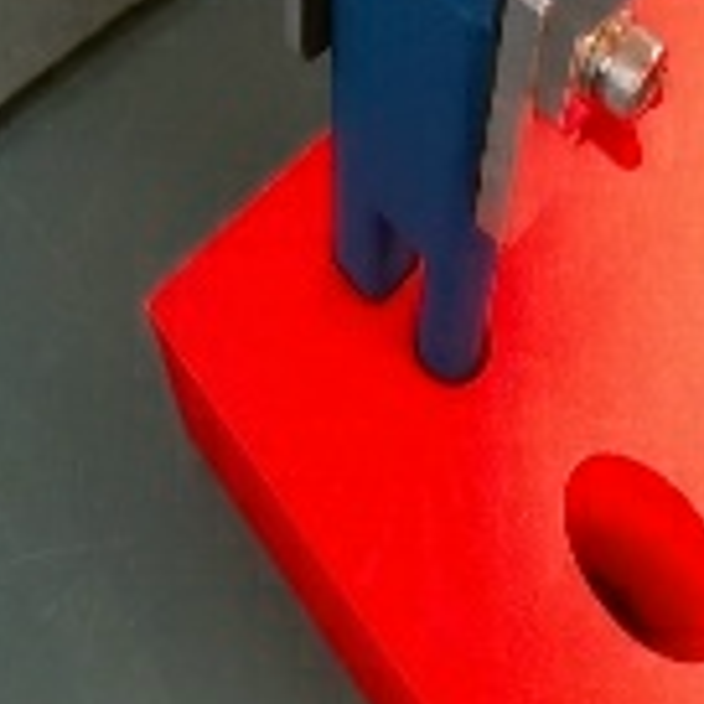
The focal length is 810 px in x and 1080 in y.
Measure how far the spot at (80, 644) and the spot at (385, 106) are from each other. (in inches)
5.3 in.
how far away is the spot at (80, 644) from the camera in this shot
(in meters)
0.212 m.
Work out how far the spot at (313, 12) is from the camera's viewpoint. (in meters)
0.146 m.
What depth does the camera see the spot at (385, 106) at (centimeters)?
14.6 cm.
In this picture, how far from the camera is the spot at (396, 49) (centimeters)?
13.7 cm.
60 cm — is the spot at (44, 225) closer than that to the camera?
Yes.
